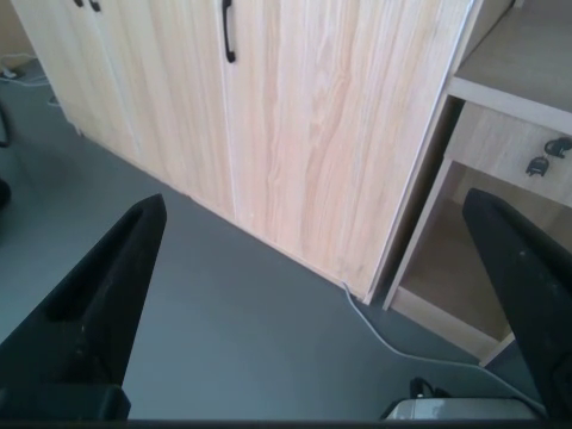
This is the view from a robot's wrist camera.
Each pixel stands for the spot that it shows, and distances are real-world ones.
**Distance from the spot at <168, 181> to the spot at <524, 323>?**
1149 millimeters

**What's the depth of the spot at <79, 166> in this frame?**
1246 millimeters

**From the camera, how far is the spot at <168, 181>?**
1165 millimeters

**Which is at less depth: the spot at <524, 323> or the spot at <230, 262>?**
The spot at <524, 323>

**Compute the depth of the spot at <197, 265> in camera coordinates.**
1071 millimeters

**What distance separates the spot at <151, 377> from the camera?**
883 millimeters

